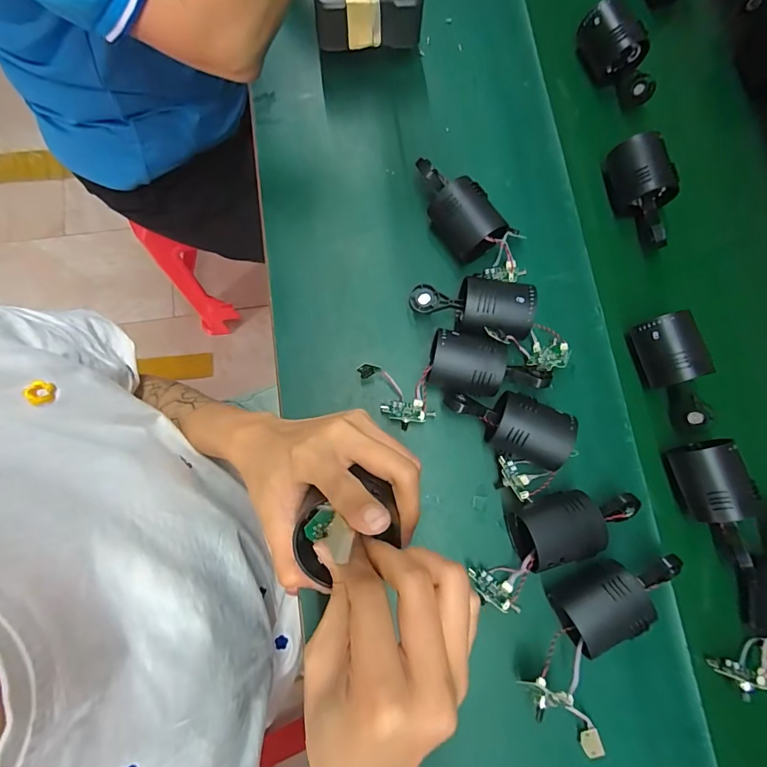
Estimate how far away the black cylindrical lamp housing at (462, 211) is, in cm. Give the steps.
Endpoints: (420, 158), (487, 251)
Real size ≈ 11.9 cm
Size in pixels = √((487 - 420)² + (251 - 158)²) = 115 px
Focal length ≈ 410 px
Distance from the camera = focal length × real size / size in pixels = 410 × 11.9 / 115 = 42.4 cm
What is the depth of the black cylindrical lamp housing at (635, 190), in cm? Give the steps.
Endpoints: (626, 139), (663, 247)
Real size ≈ 12.4 cm
Size in pixels = √((663 - 626)² + (247 - 139)²) = 114 px
Distance from the camera = focal length × real size / size in pixels = 410 × 12.4 / 114 = 44.6 cm
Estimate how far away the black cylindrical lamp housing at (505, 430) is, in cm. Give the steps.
Endpoints: (444, 396), (574, 447)
Real size ≈ 13.1 cm
Size in pixels = √((574 - 444)² + (447 - 396)²) = 140 px
Distance from the camera = focal length × real size / size in pixels = 410 × 13.1 / 140 = 38.4 cm
